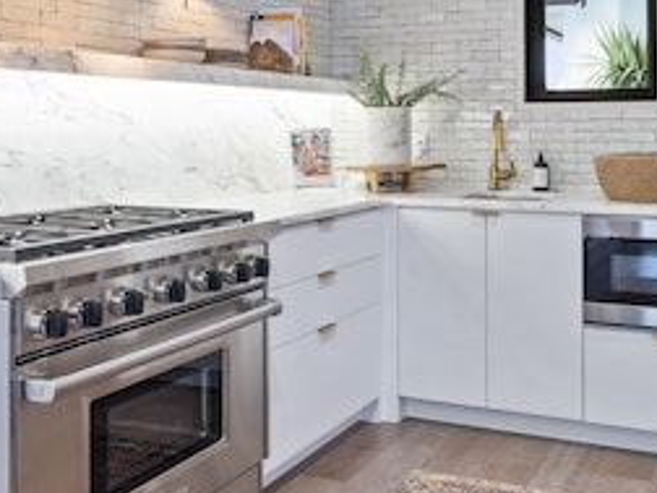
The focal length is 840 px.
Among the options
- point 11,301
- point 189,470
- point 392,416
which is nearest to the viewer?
point 11,301

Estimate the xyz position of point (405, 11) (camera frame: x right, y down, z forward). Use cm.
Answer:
(40, -121, 421)

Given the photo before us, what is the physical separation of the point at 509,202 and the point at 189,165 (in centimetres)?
129

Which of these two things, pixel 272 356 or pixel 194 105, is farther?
pixel 194 105

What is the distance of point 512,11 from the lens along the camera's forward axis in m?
3.91

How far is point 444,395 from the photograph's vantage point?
3550mm

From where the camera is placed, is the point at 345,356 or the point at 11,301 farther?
the point at 345,356

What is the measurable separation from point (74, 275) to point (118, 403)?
38cm

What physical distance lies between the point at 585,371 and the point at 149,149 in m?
1.87

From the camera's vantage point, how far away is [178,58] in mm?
3037

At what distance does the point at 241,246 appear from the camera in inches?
104

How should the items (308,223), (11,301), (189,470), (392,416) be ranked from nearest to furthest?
(11,301), (189,470), (308,223), (392,416)

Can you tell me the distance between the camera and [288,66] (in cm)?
373

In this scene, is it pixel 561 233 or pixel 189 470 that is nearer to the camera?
pixel 189 470

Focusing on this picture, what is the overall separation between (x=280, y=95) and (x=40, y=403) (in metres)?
2.19

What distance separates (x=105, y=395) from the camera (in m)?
2.18

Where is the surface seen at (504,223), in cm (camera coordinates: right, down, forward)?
(72, -10, 333)

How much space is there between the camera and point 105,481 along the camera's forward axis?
2228 mm

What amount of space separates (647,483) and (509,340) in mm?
745

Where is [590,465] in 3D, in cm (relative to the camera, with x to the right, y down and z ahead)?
(99, 82, 313)

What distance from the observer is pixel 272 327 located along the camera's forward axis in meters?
2.88

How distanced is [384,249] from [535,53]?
1268mm

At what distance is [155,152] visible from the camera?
10.7ft
